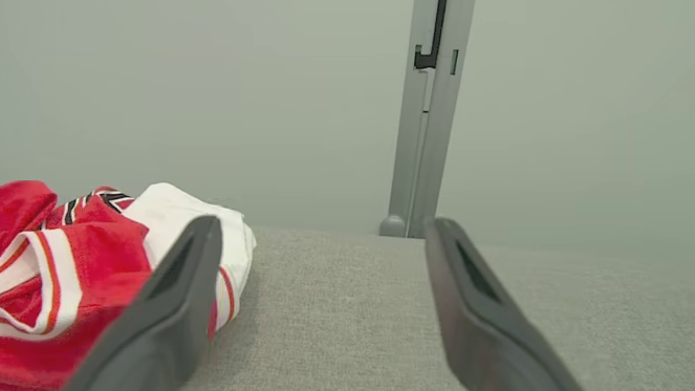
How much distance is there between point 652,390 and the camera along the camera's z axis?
1.014 ft

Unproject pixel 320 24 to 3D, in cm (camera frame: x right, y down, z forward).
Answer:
(-3.7, -23.2, 69.7)

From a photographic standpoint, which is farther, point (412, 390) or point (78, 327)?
point (412, 390)

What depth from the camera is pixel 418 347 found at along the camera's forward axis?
327 millimetres

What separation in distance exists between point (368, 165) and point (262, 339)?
489 mm

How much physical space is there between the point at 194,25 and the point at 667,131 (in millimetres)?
689

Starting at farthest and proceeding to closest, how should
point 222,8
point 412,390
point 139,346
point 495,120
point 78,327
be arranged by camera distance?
1. point 495,120
2. point 222,8
3. point 412,390
4. point 78,327
5. point 139,346

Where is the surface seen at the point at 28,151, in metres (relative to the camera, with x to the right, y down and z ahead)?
(-0.489, -0.069, 0.748)

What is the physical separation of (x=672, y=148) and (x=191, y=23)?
2.343 ft

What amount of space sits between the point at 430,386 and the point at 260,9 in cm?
55.4

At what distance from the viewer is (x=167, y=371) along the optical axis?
0.074 metres

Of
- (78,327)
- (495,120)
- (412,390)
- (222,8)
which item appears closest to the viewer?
(78,327)

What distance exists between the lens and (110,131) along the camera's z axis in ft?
2.436

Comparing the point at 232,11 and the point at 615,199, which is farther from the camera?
the point at 615,199

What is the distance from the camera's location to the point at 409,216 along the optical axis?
0.821 metres

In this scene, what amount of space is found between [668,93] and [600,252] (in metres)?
0.257

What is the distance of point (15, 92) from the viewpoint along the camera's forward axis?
71.2 centimetres

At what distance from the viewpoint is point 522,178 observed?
2.607 ft

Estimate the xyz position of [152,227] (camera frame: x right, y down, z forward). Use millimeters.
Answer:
(-121, 20, 310)

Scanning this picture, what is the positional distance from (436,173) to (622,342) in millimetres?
461

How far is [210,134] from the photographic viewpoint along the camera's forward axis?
751 mm

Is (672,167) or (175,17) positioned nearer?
(175,17)

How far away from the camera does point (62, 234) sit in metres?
0.260
